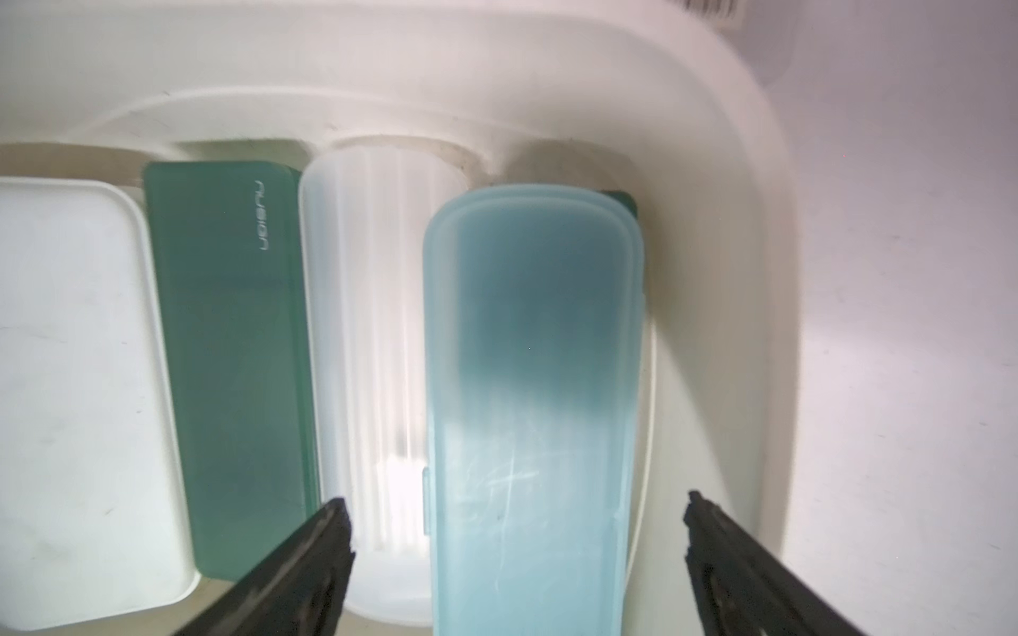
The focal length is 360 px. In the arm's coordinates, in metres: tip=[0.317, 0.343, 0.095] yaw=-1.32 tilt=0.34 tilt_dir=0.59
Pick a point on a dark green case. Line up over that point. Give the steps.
Dark green case: pixel (224, 223)
Going straight down, the gripper lands at: (523, 448)
Offset right in the image ≈ -0.132 m
Offset up in the image ≈ 0.077 m
Image right, in the arm's axes = (cos(yaw), sin(yaw)) = (cos(-1.32), sin(-1.32)) = (0.248, -0.969)
Image up, in the arm's axes = (-sin(yaw), cos(yaw)) = (0.969, 0.248)
Move = offset right × image right + offset up × image up = -0.132 × (0.248, -0.969) + 0.077 × (0.969, 0.248) = (0.042, 0.147) m
Goal = tip + move = (0.317, 0.343) + (0.042, 0.147) = (0.359, 0.490) m
Length of the move = √(0.042² + 0.147²) = 0.153 m
Lined up before the move (within 0.02 m)? 0.153 ≥ 0.02, so no
